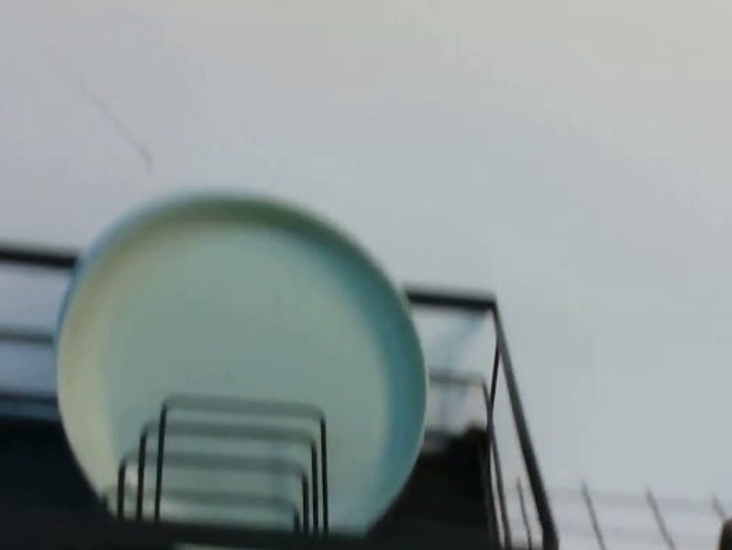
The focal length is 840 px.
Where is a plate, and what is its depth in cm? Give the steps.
Location: (233, 312)
Opposite edges: (57, 345), (426, 375)
Apparent size = √((426 − 57)² + (375 − 345)²) = 370 px
Physical size ≈ 19.2 cm
Distance = focal length × physical size ÷ apparent size = 840 × 19.2 ÷ 370 = 43.6 cm
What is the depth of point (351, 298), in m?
0.470
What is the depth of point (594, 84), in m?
0.506
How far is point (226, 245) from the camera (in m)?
0.461
